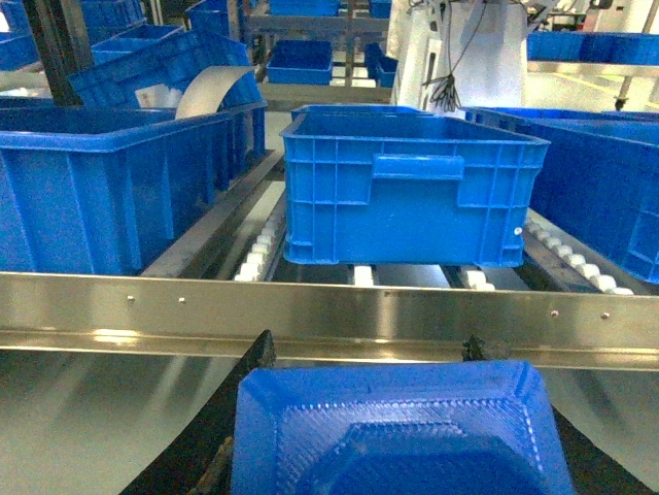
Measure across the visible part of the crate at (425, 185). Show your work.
Actual size ~ 29.7 cm
Edges: (286, 184), (533, 187)
Size in pixels = sqrt((533 - 286)**2 + (187 - 184)**2) = 247 px
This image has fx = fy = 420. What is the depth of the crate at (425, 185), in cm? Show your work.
Distance = focal length * actual size / size in pixels = 420 * 29.7 / 247 = 50.5 cm
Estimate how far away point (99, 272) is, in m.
0.455
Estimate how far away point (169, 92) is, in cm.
87.5
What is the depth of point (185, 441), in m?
0.069
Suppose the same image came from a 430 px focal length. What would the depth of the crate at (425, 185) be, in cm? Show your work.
Distance = focal length * actual size / size in pixels = 430 * 29.7 / 247 = 51.7 cm
